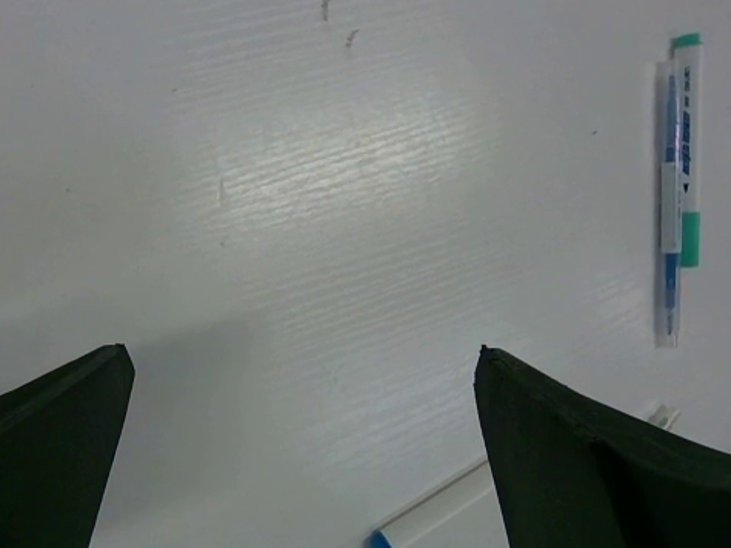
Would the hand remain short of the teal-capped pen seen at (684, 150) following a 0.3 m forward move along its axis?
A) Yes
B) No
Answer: B
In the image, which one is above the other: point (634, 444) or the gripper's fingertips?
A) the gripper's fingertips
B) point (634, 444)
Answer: A
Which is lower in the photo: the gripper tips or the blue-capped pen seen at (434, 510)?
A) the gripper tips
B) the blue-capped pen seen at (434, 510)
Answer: B
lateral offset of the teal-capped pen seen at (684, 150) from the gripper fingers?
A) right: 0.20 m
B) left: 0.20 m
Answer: A
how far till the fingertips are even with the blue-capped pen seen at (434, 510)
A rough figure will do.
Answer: 0.02 m.
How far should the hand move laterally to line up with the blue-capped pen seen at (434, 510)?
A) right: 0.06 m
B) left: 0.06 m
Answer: A
